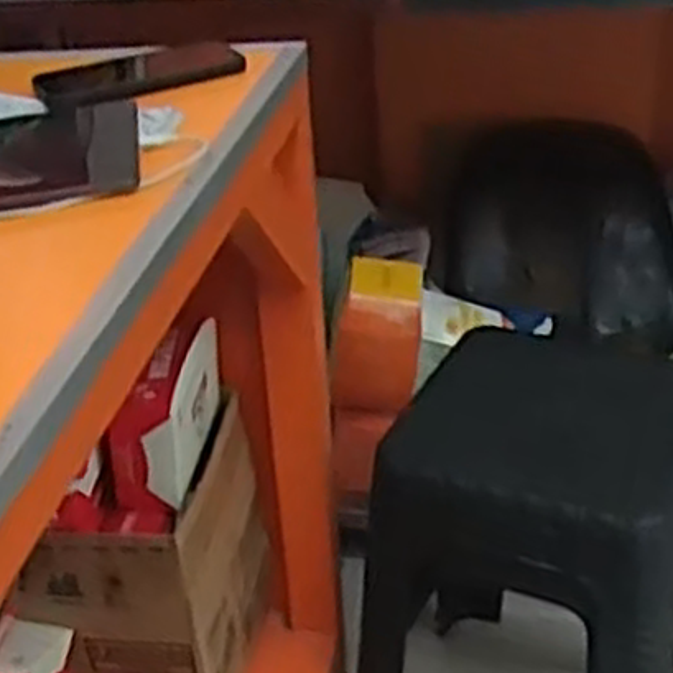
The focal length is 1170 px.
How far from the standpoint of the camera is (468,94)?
1.995 meters

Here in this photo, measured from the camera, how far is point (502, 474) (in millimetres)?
1106

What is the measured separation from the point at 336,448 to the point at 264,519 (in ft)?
0.835

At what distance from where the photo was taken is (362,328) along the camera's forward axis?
1.449 m

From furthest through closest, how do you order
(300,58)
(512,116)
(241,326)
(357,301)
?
(512,116) → (357,301) → (241,326) → (300,58)

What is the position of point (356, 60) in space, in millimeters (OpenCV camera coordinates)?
(30, -442, 1915)

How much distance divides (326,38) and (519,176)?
0.365 m

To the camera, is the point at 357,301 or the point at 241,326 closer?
the point at 241,326

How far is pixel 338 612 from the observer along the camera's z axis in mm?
1288

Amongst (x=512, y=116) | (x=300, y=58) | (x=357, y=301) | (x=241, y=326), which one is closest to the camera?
(x=300, y=58)

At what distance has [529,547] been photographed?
1036 mm

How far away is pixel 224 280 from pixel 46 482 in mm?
605

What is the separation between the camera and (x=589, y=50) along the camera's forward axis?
6.037 feet

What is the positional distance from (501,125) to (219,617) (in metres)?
1.021

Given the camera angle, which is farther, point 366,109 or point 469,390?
point 366,109

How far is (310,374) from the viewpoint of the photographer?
3.857ft

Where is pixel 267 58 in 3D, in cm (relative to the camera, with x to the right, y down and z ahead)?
(-5.9, -23.4, 100.2)

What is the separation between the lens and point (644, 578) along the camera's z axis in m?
1.011

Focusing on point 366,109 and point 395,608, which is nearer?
point 395,608

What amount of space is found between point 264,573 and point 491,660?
45.3 centimetres

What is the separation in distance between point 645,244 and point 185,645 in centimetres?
107.4

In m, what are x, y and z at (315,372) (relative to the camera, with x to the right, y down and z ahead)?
(-0.022, 0.037, 1.176)

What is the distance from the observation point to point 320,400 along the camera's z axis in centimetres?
119.5
